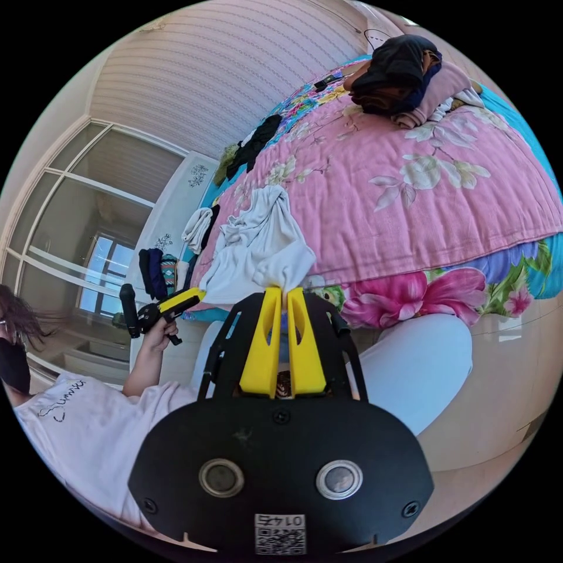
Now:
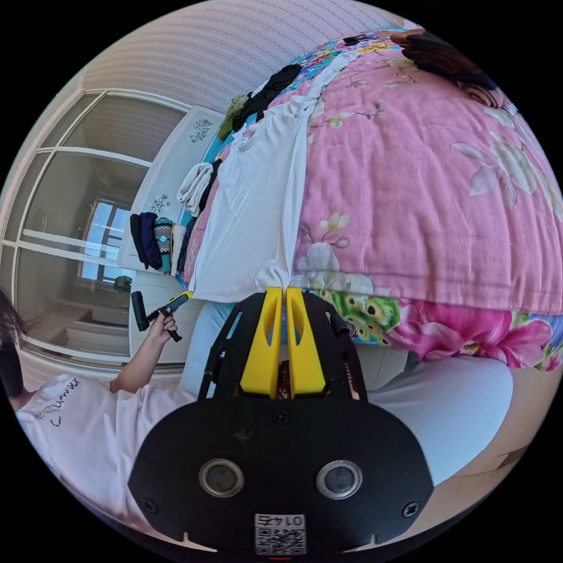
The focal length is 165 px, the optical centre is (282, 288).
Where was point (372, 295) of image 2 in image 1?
[325, 286]
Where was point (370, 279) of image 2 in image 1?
[322, 276]
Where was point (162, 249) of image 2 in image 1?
[167, 282]
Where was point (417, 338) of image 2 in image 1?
[361, 308]
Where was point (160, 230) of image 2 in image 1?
[166, 265]
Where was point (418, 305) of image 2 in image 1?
[353, 285]
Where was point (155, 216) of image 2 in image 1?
[161, 252]
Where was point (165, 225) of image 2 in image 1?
[170, 261]
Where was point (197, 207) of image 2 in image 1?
[199, 246]
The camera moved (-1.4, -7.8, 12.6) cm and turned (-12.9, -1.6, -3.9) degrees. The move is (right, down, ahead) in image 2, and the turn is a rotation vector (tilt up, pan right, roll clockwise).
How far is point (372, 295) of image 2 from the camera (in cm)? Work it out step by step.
Same point in image 1: (325, 286)
Lens distortion: too large to triangulate
Estimated depth ≈ 18.6 cm
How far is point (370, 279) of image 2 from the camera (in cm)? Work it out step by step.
Same point in image 1: (322, 276)
Lens distortion: too large to triangulate
Estimated depth ≈ 18.3 cm
